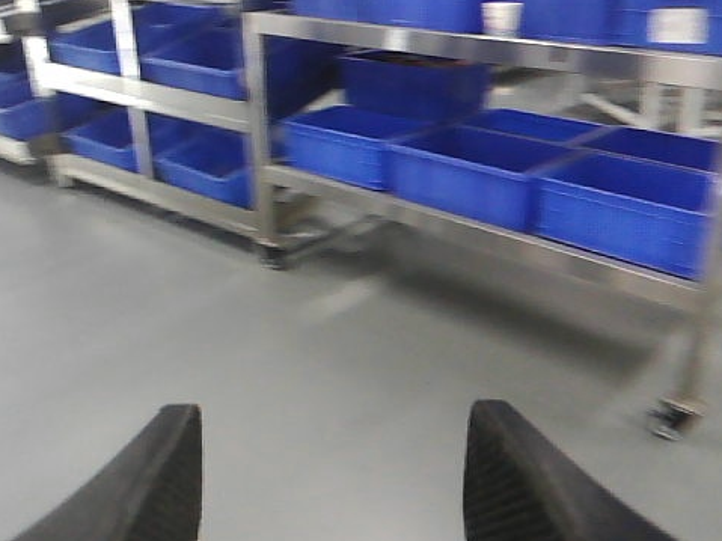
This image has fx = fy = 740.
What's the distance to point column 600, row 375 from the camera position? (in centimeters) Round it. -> 206 centimeters.
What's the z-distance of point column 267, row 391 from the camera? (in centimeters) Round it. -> 196 centimeters.
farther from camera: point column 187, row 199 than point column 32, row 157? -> No.
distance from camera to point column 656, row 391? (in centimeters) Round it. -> 200 centimeters.
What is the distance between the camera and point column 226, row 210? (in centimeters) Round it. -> 271 centimeters.
